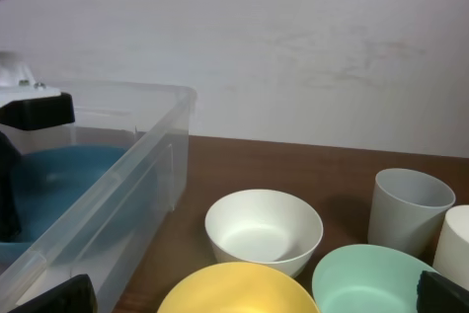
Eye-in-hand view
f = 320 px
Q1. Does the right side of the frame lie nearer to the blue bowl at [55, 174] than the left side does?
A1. No

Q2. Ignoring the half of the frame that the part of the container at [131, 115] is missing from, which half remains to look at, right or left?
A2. Left

